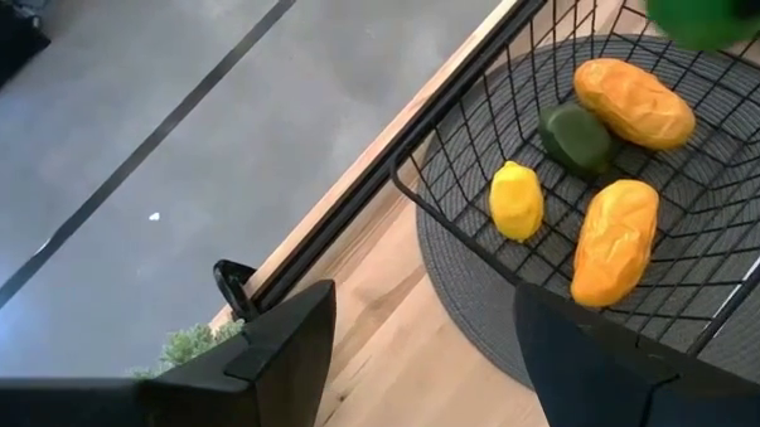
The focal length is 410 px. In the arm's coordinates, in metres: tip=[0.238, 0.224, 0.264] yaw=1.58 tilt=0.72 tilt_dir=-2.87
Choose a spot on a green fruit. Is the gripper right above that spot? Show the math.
Green fruit: pixel (574, 134)
Spot straight below the gripper: (478, 353)
Error right in the picture ≈ 0.099 m
Error up in the picture ≈ 0.182 m
Picture right, in the arm's axes = (cos(yaw), sin(yaw)) = (cos(1.58), sin(1.58)) = (-0.009, 1.000)
Picture up, in the arm's axes = (-sin(yaw), cos(yaw)) = (-1.000, -0.009)
Move = error right × picture right + error up × picture up = 0.099 × (-0.009, 1.000) + 0.182 × (-1.000, -0.009) = (-0.183, 0.097) m
Target = tip + move = (0.238, 0.224) + (-0.183, 0.097) = (0.055, 0.321) m
Distance to move = √((-0.183)² + 0.097²) = 0.207 m
Lined up (within 0.02 m)? 0.207 ≥ 0.02, so no
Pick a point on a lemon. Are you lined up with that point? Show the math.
Lemon: pixel (514, 195)
Spot straight below the gripper: (478, 353)
Error right in the picture ≈ 0.042 m
Error up in the picture ≈ 0.127 m
Picture right, in the arm's axes = (cos(yaw), sin(yaw)) = (cos(1.58), sin(1.58)) = (-0.009, 1.000)
Picture up, in the arm's axes = (-sin(yaw), cos(yaw)) = (-1.000, -0.009)
Move = error right × picture right + error up × picture up = 0.042 × (-0.009, 1.000) + 0.127 × (-1.000, -0.009) = (-0.127, 0.041) m
Target = tip + move = (0.238, 0.224) + (-0.127, 0.041) = (0.111, 0.265) m
Distance to move = √((-0.127)² + 0.041²) = 0.133 m
Lined up (within 0.02 m)? 0.133 ≥ 0.02, so no
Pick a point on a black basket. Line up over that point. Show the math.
Black basket: pixel (722, 180)
Spot straight below the gripper: (478, 353)
Error right in the picture ≈ 0.225 m
Error up in the picture ≈ 0.144 m
Picture right, in the arm's axes = (cos(yaw), sin(yaw)) = (cos(1.58), sin(1.58)) = (-0.009, 1.000)
Picture up, in the arm's axes = (-sin(yaw), cos(yaw)) = (-1.000, -0.009)
Move = error right × picture right + error up × picture up = 0.225 × (-0.009, 1.000) + 0.144 × (-1.000, -0.009) = (-0.146, 0.224) m
Target = tip + move = (0.238, 0.224) + (-0.146, 0.224) = (0.092, 0.448) m
Distance to move = √((-0.146)² + 0.224²) = 0.267 m
Lined up already (within 0.02 m)? 0.267 ≥ 0.02, so no
